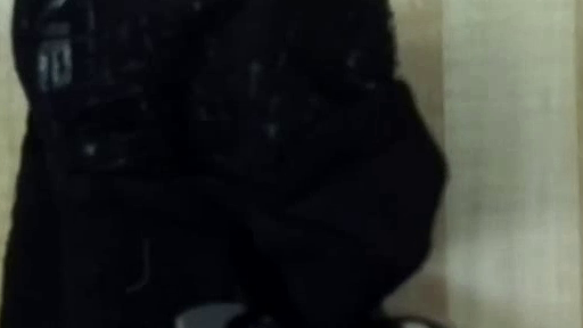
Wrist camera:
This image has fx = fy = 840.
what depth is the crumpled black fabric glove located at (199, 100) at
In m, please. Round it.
The camera is 0.13 m from the crumpled black fabric glove located at (199, 100).
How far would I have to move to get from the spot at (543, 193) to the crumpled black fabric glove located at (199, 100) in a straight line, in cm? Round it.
My estimate is 9 cm.
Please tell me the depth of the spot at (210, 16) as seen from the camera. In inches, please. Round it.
Around 5 in.
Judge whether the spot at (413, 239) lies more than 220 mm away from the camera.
nope
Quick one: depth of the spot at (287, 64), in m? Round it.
Somewhere near 0.13 m.
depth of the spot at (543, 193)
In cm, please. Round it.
It's 19 cm away.
